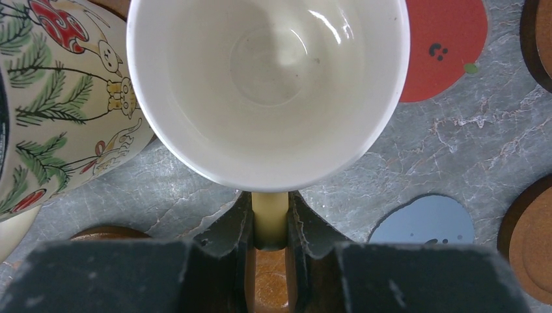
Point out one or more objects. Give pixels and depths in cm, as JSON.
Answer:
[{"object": "red coaster", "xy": [449, 45], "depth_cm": 18.3}, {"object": "painted mug", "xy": [52, 98], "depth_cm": 8.5}, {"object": "blue-grey coaster", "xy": [426, 225], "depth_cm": 20.9}, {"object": "cream mug", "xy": [267, 85], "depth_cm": 11.6}]

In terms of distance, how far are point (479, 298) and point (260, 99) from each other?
0.326 ft

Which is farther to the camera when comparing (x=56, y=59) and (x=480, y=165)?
(x=480, y=165)

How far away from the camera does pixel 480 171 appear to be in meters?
0.203

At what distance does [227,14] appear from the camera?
10.3cm

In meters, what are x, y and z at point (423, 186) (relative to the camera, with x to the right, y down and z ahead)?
(0.109, 0.021, 0.205)

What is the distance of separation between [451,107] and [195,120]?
0.180 metres

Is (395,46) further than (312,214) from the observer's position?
No

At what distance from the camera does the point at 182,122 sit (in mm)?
89

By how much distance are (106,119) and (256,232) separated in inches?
3.02

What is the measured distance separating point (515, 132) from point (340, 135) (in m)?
0.185

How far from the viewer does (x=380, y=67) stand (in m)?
0.083

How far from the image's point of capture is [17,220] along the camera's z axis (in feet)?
0.523

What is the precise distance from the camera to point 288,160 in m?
0.092

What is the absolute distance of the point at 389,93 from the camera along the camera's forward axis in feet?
0.258

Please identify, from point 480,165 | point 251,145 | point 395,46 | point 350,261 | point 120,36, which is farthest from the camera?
point 480,165

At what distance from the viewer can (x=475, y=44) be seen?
0.601ft

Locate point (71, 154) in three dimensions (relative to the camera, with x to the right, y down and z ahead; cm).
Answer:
(-7.3, -0.1, 10.1)
